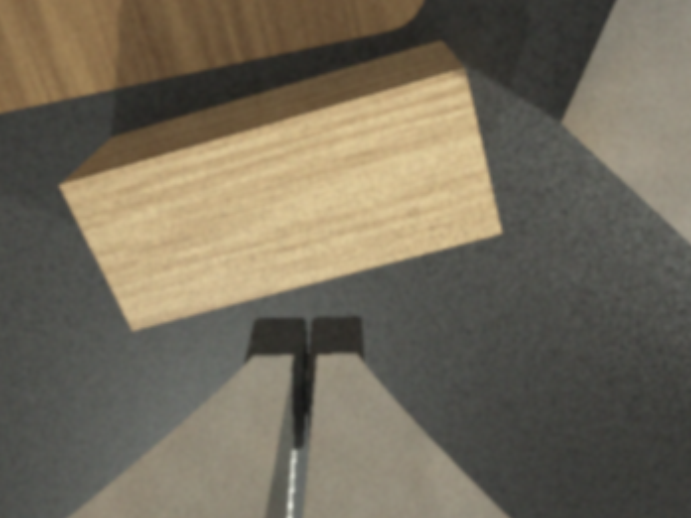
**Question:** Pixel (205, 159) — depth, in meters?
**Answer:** 0.181 meters

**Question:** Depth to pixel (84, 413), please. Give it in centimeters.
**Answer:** 27.7 centimeters

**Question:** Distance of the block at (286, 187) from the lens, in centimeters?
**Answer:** 18.5 centimeters

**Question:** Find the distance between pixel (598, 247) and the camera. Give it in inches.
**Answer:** 9.6 inches

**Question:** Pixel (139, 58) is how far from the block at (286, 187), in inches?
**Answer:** 2.8 inches

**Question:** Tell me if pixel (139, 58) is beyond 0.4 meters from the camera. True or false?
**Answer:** false

